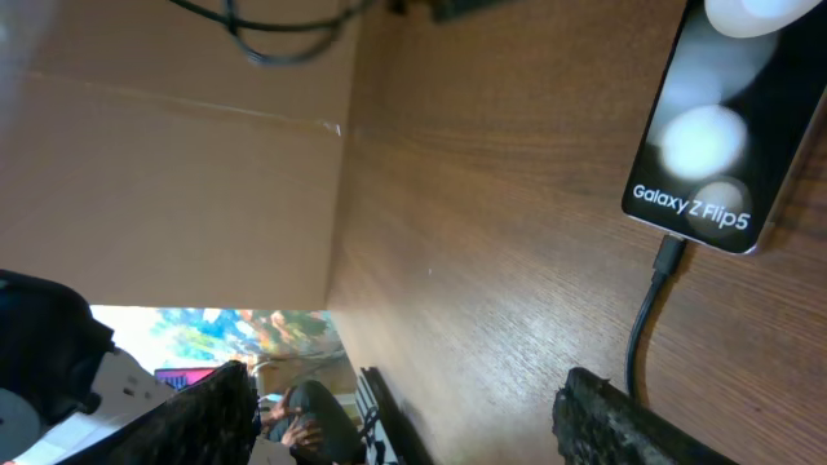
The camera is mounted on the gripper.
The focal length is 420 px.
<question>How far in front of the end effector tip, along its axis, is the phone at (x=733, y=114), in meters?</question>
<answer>0.118</answer>
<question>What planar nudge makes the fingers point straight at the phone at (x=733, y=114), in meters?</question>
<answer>right: 0.142 / up: 0.042</answer>
